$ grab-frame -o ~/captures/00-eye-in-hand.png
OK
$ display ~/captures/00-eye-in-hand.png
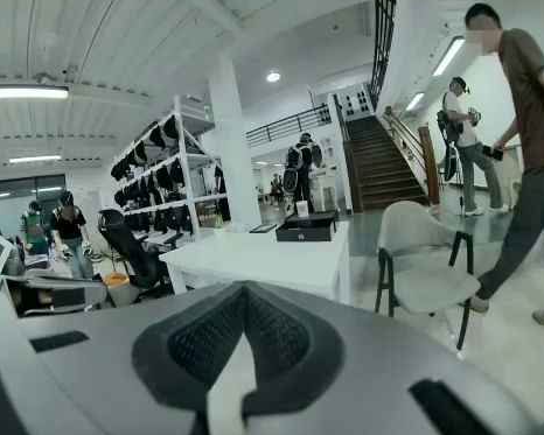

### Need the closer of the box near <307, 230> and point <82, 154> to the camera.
box near <307, 230>

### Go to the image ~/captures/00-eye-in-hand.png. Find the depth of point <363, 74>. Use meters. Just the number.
4.57

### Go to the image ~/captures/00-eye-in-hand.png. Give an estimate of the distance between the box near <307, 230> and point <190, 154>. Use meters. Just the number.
1.32

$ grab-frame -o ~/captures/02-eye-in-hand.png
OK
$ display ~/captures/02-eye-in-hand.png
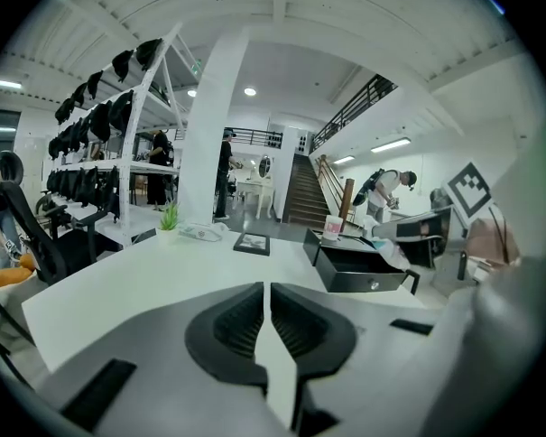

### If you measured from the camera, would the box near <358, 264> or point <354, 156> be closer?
box near <358, 264>

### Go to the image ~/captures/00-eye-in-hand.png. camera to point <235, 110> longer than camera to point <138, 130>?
no

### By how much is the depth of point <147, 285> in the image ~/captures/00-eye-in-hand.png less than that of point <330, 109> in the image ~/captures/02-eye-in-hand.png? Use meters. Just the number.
3.29

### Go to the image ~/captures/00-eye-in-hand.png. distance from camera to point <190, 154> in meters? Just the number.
1.45

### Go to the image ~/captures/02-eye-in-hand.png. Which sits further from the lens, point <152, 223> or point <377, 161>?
point <377, 161>

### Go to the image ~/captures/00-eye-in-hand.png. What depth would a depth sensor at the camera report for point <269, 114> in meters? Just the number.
6.21

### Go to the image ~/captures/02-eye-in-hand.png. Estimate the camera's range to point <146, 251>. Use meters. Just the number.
0.28

